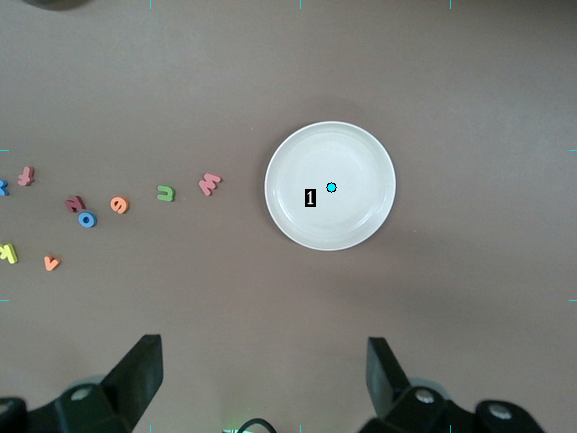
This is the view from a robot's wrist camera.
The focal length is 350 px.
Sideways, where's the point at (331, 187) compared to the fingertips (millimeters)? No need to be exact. 78 mm to the right
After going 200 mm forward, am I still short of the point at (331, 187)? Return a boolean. true
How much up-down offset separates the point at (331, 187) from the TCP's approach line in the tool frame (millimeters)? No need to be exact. 63 mm up
